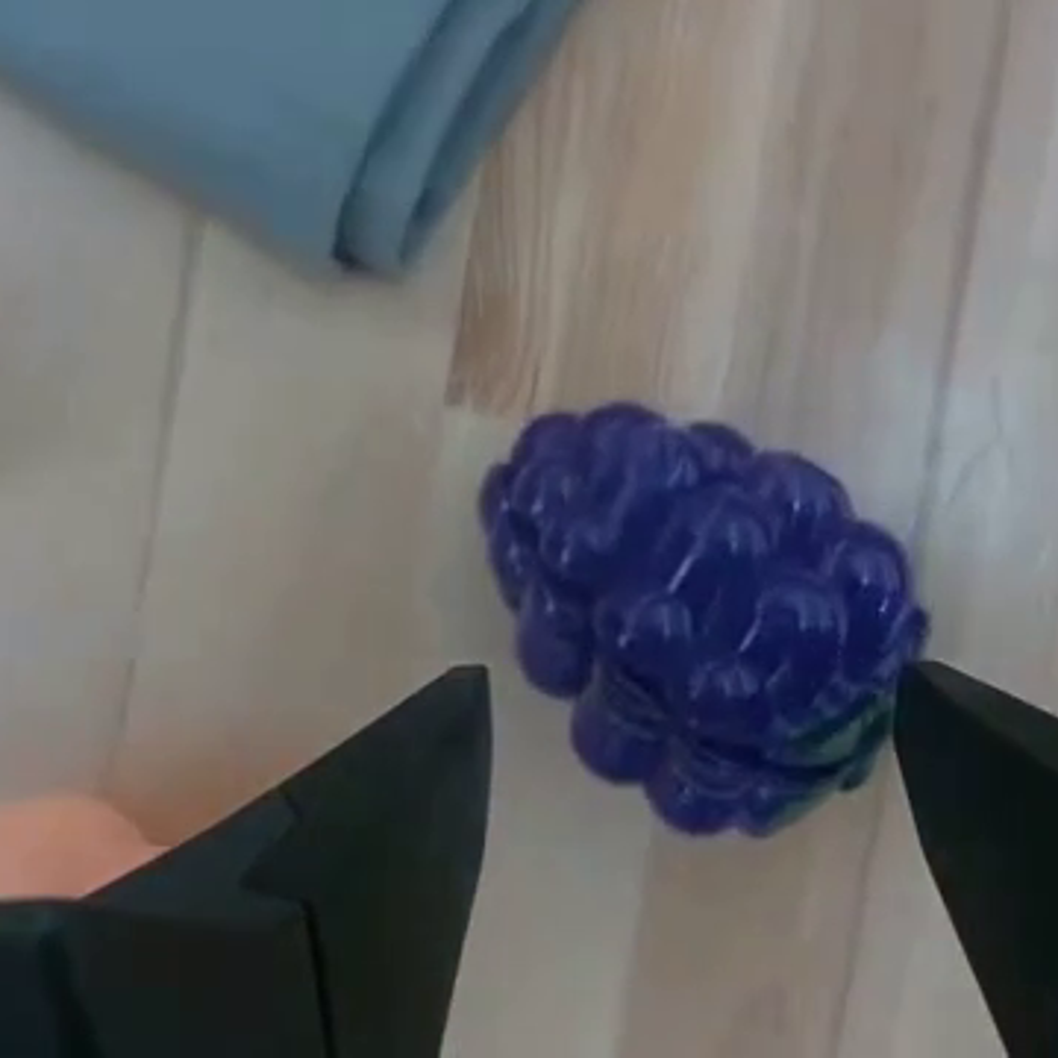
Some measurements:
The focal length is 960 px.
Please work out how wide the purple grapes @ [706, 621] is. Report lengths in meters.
0.043 m
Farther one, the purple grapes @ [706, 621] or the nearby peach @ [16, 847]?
the nearby peach
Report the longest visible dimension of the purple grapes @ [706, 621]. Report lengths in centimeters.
6.3 cm
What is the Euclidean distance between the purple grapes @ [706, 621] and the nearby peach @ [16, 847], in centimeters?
10.2 cm
